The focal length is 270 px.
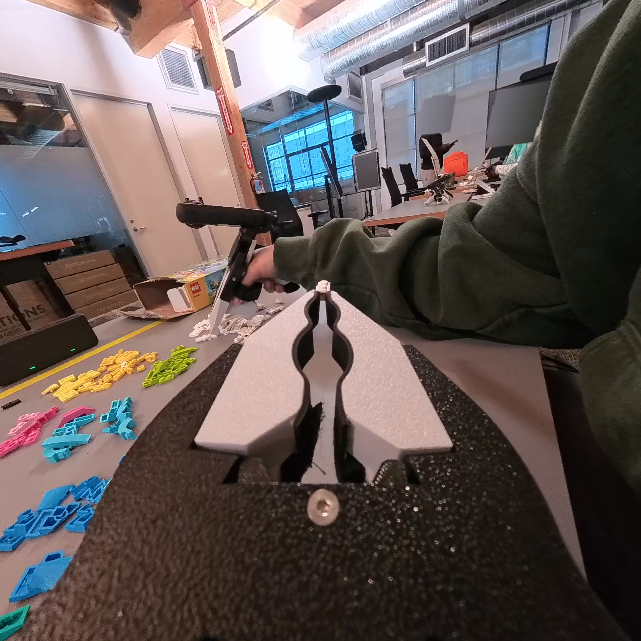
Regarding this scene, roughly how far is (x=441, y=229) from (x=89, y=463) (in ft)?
1.32

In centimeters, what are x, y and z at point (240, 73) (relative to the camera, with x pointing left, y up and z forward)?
(126.2, 391.8, 426.2)

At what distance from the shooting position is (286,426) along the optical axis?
0.07 m

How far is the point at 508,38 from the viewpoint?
4605mm

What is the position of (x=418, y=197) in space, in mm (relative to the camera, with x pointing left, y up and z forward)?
(-937, 1180, 2580)

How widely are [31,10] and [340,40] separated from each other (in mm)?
3516

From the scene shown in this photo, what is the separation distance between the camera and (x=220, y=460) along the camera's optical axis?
0.06 metres

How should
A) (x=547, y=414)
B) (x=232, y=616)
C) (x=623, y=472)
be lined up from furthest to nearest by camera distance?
1. (x=547, y=414)
2. (x=623, y=472)
3. (x=232, y=616)

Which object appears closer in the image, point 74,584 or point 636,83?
point 74,584

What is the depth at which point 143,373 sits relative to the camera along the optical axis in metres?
0.35

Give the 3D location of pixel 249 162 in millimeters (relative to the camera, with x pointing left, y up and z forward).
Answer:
(902, 2006, 3405)

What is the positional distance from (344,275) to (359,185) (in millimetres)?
2525

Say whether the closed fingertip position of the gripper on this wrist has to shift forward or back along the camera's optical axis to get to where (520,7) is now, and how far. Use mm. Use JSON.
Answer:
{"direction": "forward", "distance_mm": 3932}

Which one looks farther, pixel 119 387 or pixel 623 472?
pixel 119 387

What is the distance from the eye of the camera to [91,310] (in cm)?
328.3

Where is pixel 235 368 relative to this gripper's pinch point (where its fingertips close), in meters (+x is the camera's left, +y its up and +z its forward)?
(0.027, -0.030, -0.067)

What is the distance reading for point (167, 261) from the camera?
4025 mm

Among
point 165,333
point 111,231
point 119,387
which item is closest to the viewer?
point 119,387

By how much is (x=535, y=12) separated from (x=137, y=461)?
22.751ft

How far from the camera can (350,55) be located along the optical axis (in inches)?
169.28

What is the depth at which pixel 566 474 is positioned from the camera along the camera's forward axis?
15.5 centimetres

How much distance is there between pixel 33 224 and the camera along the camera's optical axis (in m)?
2.81

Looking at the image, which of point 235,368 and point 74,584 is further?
point 235,368

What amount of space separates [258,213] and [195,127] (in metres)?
5.16

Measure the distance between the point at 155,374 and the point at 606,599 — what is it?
1.265ft

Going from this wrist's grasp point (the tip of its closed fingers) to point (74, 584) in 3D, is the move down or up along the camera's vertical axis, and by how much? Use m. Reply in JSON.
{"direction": "down", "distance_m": 0.058}

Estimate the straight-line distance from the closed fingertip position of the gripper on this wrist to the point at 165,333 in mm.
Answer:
413
